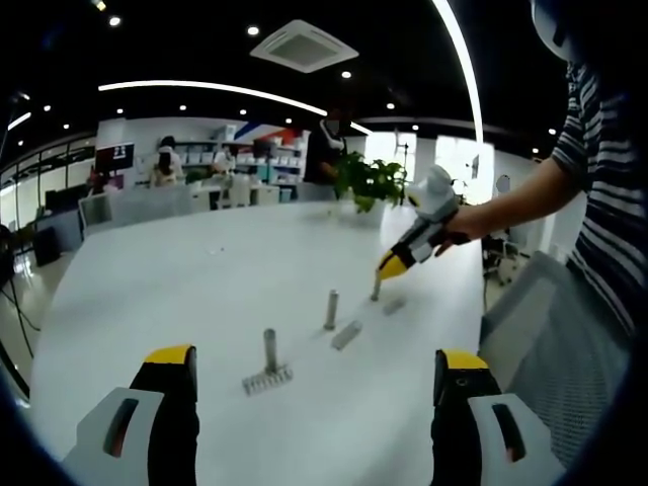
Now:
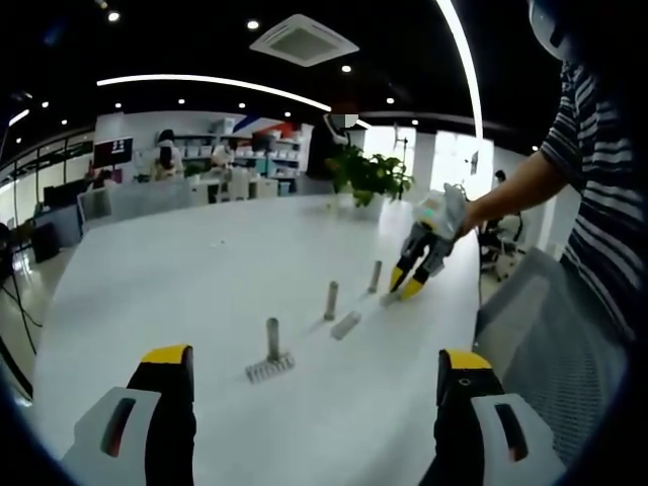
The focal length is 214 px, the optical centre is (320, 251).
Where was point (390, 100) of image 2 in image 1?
[390, 106]
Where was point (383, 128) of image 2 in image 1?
[383, 133]
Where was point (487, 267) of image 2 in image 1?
[490, 272]
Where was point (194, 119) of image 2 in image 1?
[196, 126]
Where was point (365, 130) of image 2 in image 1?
[365, 136]
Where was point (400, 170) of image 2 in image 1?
[401, 176]
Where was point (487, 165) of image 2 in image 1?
[488, 169]
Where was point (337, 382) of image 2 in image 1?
[337, 394]
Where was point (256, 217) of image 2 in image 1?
[257, 224]
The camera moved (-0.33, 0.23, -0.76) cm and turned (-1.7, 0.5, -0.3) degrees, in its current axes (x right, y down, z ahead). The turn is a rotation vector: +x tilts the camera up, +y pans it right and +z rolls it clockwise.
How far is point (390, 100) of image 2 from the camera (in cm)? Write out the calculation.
Match in image 1: (390, 106)
Lens distortion: too large to triangulate
Estimated depth ≈ 365.4 cm
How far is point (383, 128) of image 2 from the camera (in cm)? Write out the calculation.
Match in image 1: (383, 133)
Lens distortion: too large to triangulate
Estimated depth ≈ 464.3 cm
